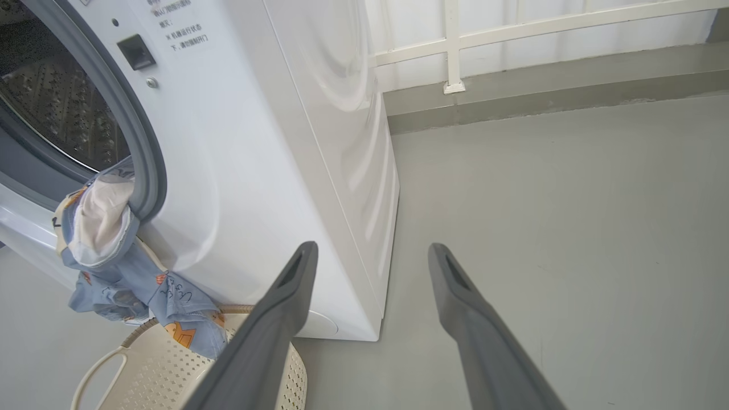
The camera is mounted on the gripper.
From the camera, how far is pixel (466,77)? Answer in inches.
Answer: About 39.6 inches
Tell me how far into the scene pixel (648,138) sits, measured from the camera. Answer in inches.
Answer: About 25.4 inches
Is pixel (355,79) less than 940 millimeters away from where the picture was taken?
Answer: Yep
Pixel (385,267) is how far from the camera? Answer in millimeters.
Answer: About 506 millimeters
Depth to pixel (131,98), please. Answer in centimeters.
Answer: About 23.0 centimeters
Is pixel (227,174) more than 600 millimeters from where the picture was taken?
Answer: Nope
